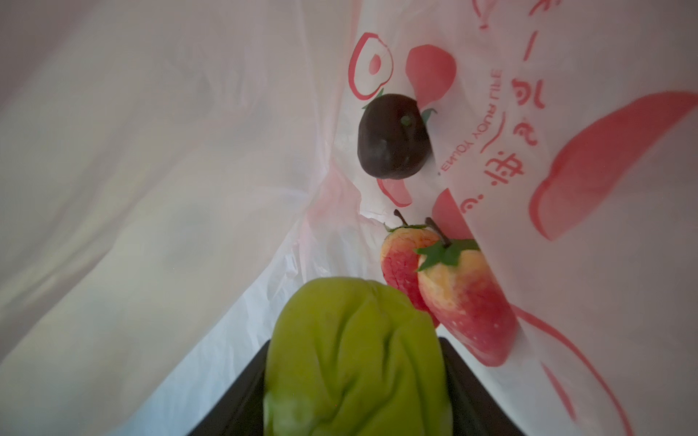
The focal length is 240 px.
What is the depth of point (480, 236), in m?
0.130
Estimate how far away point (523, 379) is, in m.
0.145
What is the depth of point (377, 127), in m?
0.185
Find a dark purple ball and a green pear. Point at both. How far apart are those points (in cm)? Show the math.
Dark purple ball: at (393, 135), depth ~ 18.1 cm
Green pear: at (351, 340), depth ~ 7.4 cm
Gap in the image plane ~ 9.4 cm
Depth gap = 18.1 - 7.4 = 10.7 cm
Distance = sqrt(gap in the image plane**2 + depth gap**2) = sqrt(9.4**2 + 10.7**2) = 14.2 cm
